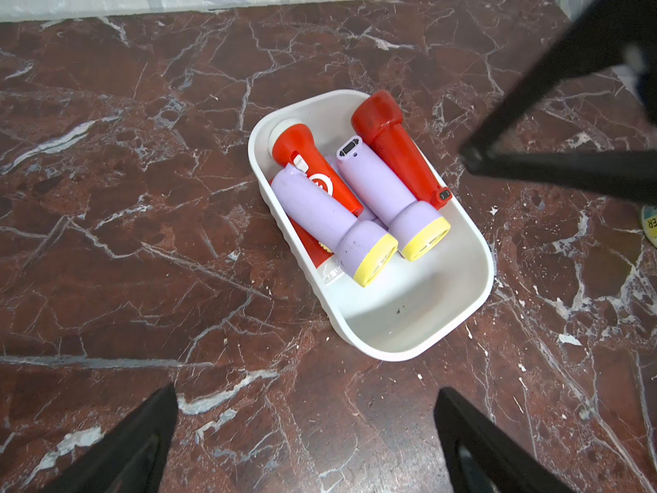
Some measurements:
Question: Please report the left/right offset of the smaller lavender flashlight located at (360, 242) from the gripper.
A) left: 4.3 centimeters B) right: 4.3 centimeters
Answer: B

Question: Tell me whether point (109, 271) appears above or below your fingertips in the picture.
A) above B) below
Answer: A

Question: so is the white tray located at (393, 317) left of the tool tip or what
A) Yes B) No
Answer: B

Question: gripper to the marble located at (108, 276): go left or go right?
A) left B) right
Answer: A

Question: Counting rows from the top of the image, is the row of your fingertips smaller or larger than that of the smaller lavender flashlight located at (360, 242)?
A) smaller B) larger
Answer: B

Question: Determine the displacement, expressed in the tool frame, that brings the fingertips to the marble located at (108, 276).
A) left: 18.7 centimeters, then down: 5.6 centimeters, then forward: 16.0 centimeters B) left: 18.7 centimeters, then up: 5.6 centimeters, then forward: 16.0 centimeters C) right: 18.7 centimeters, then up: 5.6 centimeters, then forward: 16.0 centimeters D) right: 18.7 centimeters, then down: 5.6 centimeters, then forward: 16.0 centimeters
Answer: A

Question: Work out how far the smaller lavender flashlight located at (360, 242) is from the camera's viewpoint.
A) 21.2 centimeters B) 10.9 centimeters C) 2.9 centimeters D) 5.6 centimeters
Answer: A

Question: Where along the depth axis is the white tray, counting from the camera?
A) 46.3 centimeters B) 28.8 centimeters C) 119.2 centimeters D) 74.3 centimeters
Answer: B

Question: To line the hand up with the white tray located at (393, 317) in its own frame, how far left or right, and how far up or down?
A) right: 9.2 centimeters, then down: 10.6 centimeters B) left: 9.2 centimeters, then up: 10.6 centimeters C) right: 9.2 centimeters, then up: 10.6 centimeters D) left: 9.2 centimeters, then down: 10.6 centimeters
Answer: A

